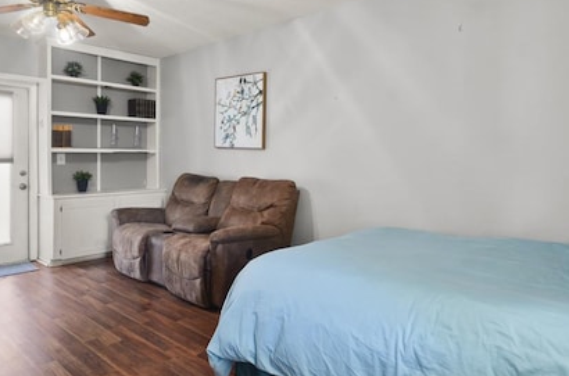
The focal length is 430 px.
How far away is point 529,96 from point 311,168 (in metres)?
1.82

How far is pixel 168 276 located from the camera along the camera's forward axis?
3773mm

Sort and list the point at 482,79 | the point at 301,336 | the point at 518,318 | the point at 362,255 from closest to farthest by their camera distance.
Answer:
the point at 518,318
the point at 301,336
the point at 362,255
the point at 482,79

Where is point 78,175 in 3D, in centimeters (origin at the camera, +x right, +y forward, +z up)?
(-236, 499, 16)

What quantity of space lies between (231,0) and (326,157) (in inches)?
59.7

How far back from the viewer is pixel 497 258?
2.09m

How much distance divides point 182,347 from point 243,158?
2.11 metres

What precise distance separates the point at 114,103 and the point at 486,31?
440 centimetres

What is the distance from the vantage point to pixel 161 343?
2.91 meters

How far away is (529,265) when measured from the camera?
1940 millimetres

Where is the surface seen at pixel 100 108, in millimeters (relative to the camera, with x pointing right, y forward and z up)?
(-2191, 5127, 955)

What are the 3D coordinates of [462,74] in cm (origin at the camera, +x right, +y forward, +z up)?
(120, 280, 77)

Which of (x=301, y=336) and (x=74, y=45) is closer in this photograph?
(x=301, y=336)

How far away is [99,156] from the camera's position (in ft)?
17.3

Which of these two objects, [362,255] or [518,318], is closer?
[518,318]

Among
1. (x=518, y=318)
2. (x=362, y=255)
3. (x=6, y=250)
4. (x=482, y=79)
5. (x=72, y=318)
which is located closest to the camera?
(x=518, y=318)

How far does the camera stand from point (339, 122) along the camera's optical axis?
3.54 m

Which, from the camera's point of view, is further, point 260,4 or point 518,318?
point 260,4

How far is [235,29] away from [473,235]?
9.64 ft

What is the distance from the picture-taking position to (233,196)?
4158mm

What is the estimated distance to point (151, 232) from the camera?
4.14 meters

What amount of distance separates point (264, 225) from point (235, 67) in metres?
1.83

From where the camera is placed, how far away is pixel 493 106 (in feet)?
8.78
